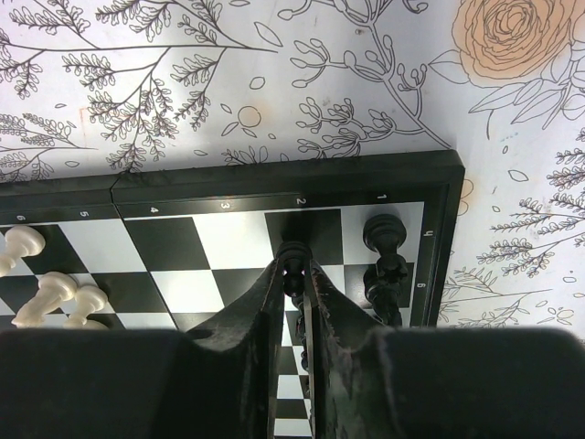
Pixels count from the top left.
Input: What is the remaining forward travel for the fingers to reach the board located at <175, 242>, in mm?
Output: Something like 17 millimetres.
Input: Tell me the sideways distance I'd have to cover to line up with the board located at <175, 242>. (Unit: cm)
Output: From here, 5.3 centimetres left.
